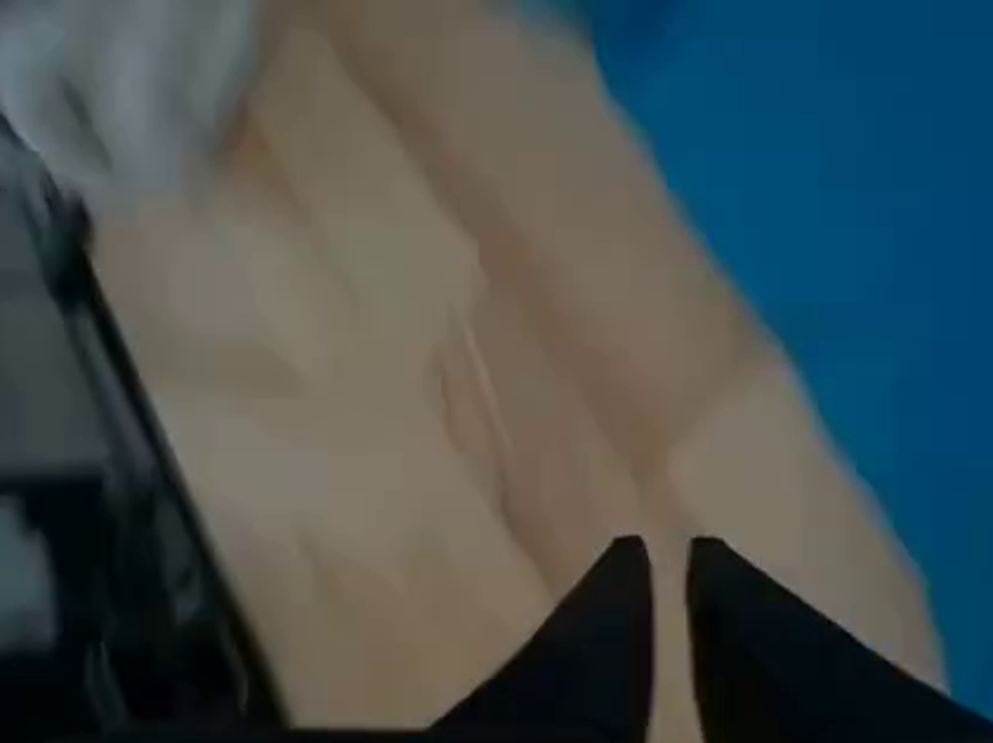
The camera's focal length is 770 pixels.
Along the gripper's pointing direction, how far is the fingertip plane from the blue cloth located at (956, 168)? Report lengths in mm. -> 52
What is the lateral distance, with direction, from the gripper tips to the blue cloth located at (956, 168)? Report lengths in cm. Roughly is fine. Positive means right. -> 6
